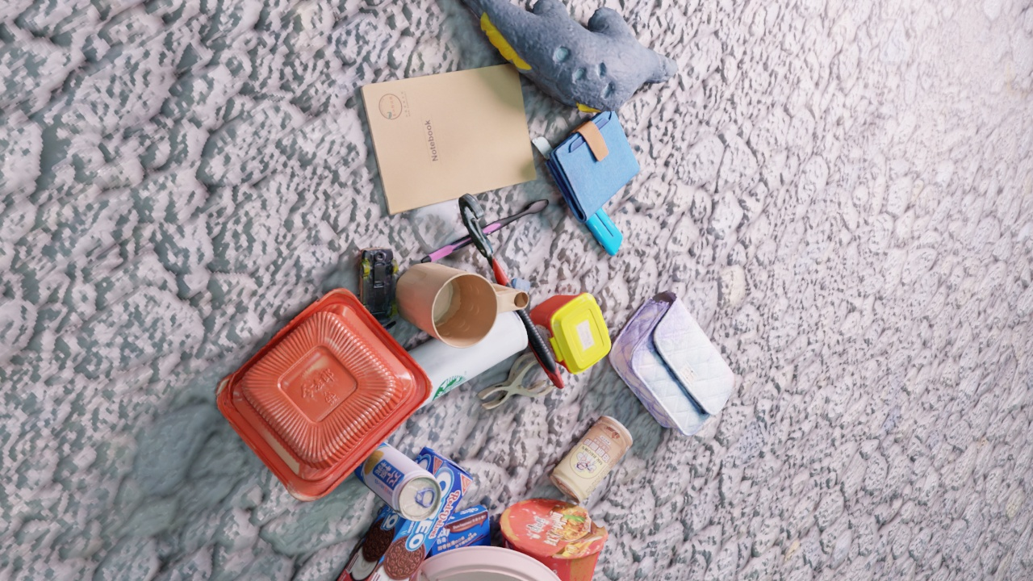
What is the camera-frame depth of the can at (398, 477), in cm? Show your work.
Opposite edges: (368, 456), (435, 511)
True span across the line of sight ≈ 9.6 cm
Span in pixels = √((435 - 368)² + (511 - 456)²) = 87 px
Focal length ≈ 740 px
Distance = focal length × true span / span in pixels = 740 × 9.6 / 87 = 81.7 cm
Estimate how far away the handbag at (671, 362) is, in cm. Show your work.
Opposite edges: (634, 312), (717, 413)
True span across the line of sight ≈ 18.9 cm
Span in pixels = √((717 - 634)² + (413 - 312)²) = 131 px
Distance = focal length × true span / span in pixels = 740 × 18.9 / 131 = 106.8 cm
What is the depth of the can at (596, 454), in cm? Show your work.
Opposite edges: (621, 423), (562, 492)
True span across the line of sight ≈ 12.5 cm
Span in pixels = √((621 - 562)² + (492 - 423)²) = 91 px
Distance = focal length × true span / span in pixels = 740 × 12.5 / 91 = 101.6 cm
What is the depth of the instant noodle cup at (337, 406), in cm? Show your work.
Opposite edges: (252, 451), (388, 331)
True span across the line of sight ≈ 18.7 cm
Span in pixels = √((388 - 252)² + (451 - 331)²) = 181 px
Distance = focal length × true span / span in pixels = 740 × 18.7 / 181 = 76.5 cm
